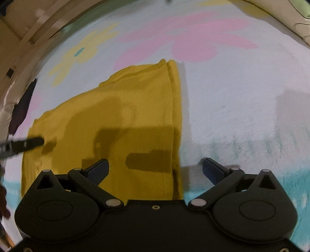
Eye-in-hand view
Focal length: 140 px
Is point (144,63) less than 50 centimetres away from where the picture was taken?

Yes

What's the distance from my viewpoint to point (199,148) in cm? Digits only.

14.0

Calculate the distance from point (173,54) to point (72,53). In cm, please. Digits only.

41.3

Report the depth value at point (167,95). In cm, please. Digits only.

15.9

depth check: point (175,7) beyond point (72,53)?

No

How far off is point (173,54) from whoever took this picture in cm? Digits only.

20.9

